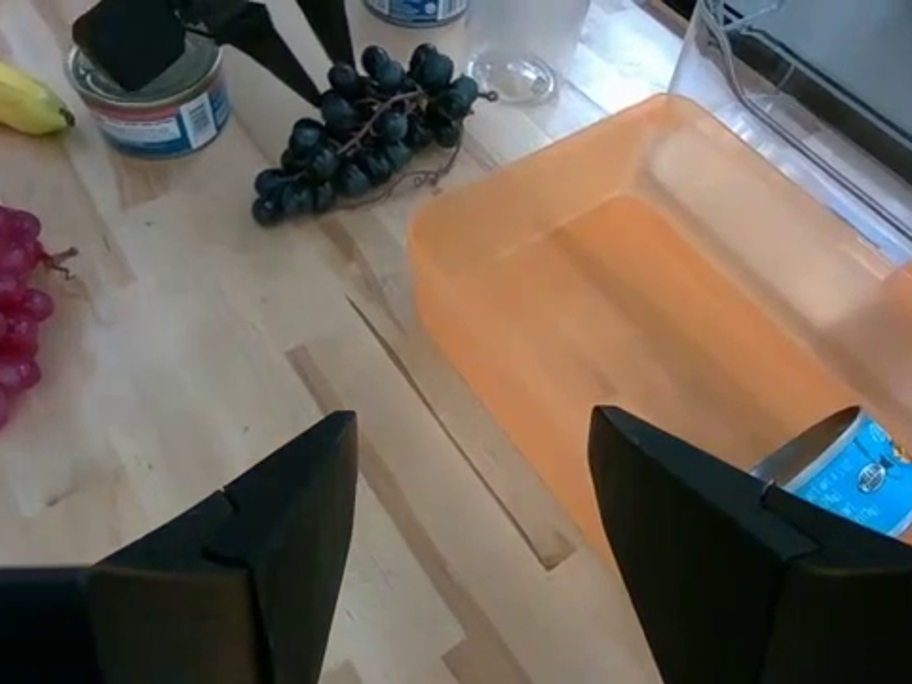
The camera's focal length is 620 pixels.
Estimate the straight-line distance from the gripper tips to the tin can seen at [162, 120]. Round it.
32 centimeters
Work out how far the gripper fingertips are from the orange tray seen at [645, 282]. Round it.
27 centimeters
